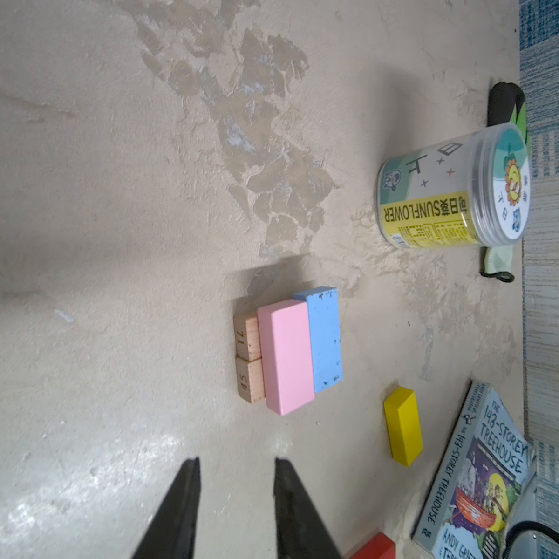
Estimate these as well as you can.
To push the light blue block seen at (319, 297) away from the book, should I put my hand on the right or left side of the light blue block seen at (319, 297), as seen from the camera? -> Right
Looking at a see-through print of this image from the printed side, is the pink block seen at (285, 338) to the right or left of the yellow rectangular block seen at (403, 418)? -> Left
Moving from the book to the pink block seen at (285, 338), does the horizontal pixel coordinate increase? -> No
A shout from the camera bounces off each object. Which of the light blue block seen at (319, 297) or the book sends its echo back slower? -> The book
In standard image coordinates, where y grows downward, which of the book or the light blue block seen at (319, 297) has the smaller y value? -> The light blue block
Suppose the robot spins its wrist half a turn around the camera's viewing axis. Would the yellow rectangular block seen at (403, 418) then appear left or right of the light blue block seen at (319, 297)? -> Left
